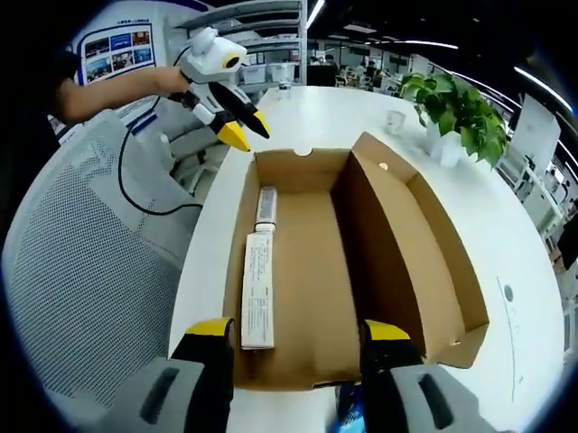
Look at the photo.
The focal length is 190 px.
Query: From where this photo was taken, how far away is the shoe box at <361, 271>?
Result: 9.2 inches.
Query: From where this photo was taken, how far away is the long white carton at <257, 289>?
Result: 6.5 inches.
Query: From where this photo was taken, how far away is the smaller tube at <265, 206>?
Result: 10.9 inches.
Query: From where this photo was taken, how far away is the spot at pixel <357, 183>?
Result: 10.0 inches.
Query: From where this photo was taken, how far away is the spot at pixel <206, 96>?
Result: 7.1 inches.
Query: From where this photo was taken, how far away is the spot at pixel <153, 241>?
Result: 9.0 inches.
